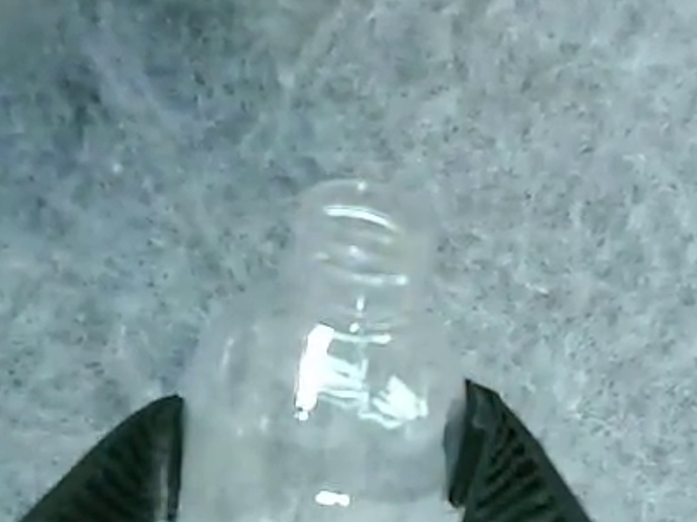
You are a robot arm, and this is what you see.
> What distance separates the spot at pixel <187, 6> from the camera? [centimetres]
15.6
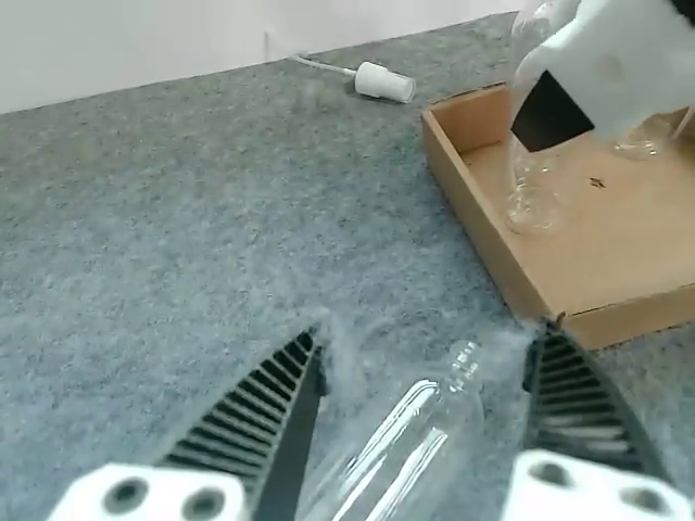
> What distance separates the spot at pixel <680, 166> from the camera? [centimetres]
28.0
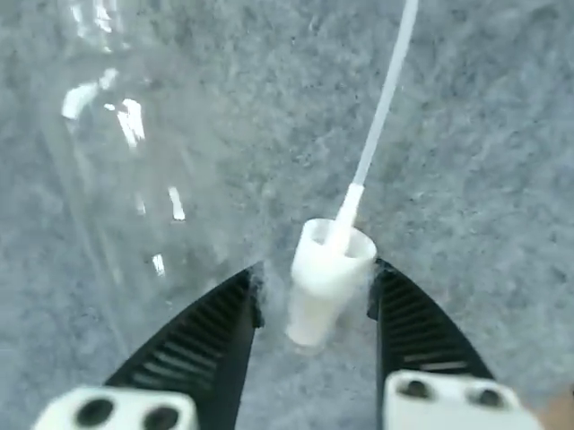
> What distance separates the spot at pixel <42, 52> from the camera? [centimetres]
13.5
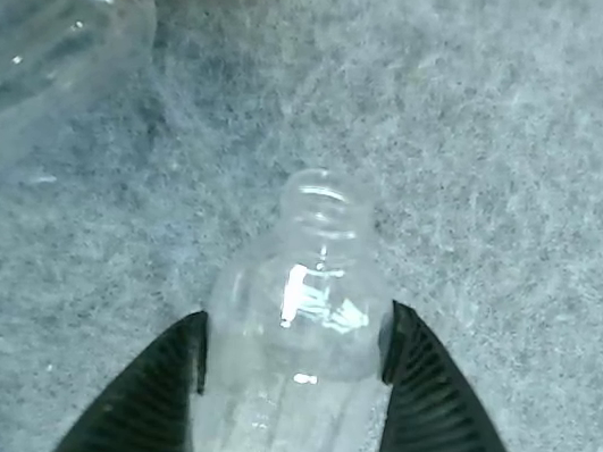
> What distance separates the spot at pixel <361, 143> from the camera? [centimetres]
16.7
